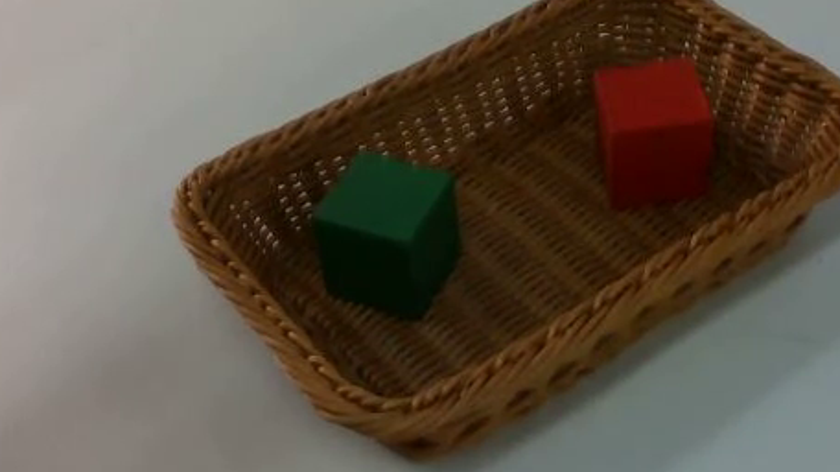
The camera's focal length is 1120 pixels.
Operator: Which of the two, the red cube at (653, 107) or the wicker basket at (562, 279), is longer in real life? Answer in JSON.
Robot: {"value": "wicker basket"}
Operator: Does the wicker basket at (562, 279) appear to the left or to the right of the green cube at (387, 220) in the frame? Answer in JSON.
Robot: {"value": "right"}
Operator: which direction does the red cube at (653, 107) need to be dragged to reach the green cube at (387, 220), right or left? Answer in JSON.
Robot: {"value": "left"}
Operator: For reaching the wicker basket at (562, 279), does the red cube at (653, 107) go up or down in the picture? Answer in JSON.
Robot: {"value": "down"}
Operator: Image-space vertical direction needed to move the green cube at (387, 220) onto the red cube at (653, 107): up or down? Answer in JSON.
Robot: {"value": "up"}
